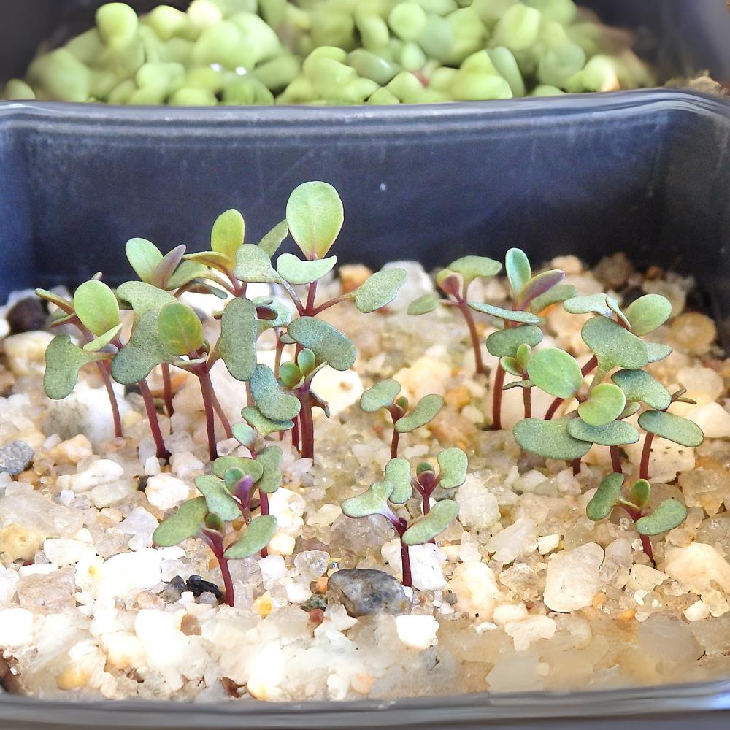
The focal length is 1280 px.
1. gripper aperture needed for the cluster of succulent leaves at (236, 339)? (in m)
0.034 m
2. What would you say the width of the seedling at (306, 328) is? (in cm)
1.5 cm
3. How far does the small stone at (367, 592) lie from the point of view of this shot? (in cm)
11.2 cm
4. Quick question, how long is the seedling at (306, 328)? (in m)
0.025 m
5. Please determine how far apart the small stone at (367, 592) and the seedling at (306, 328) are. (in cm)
2.4 cm
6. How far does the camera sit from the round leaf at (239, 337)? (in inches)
4.4 in
